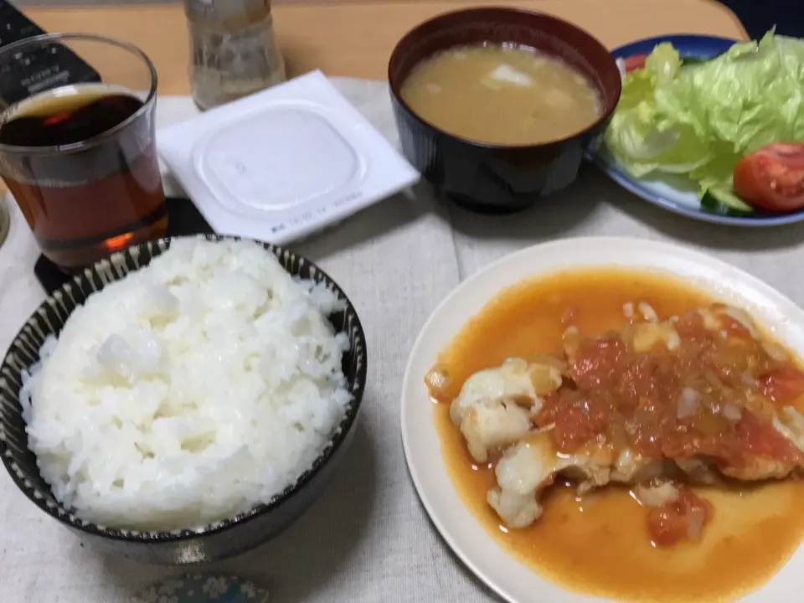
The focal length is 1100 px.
Is the black lacquer bowl rim near (481, 16) more distant from the camera than 32 cm?
a) No
b) Yes
-> b
How much further away from here is the white plastic lid near (282, 162) than the white steamed rice near (188, 389)?
a) 6.0 cm
b) 12.2 cm
-> b
Estimate how far from the lens the black tray is.
a) 48.8 cm
b) 91.1 cm
c) 169.9 cm
-> a
From where this photo was taken, how far away is the tomato wedge near (679, 518)?
a) 21.2 cm
b) 145.4 cm
c) 76.5 cm
d) 40.3 cm
-> d
